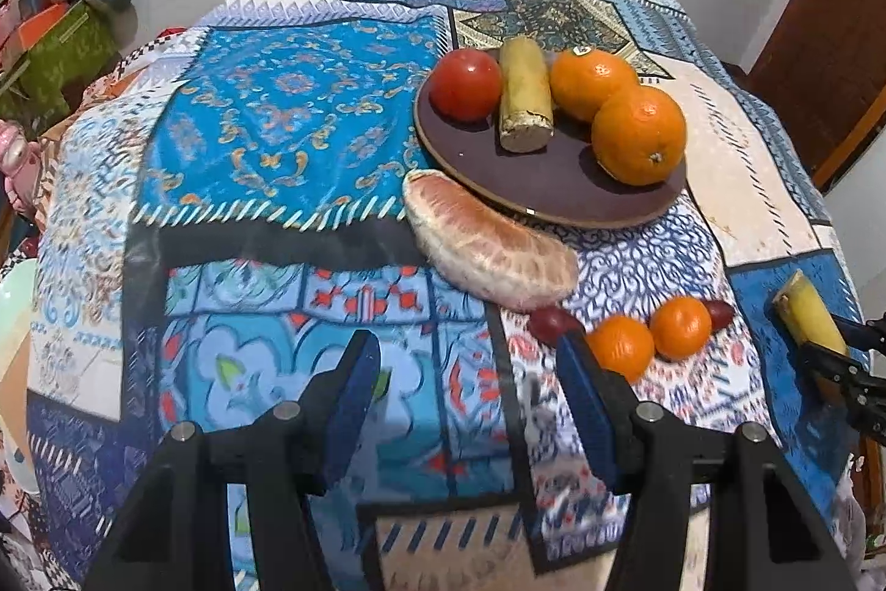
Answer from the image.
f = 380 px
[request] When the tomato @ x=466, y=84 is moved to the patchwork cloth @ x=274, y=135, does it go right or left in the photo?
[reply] left
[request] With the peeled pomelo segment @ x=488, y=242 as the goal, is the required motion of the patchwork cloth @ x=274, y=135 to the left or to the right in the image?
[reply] right
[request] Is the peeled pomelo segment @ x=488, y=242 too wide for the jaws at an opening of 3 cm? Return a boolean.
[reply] true
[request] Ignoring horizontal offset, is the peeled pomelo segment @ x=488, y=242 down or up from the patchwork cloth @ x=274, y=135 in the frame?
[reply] down
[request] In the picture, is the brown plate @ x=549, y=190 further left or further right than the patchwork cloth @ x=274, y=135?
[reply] right
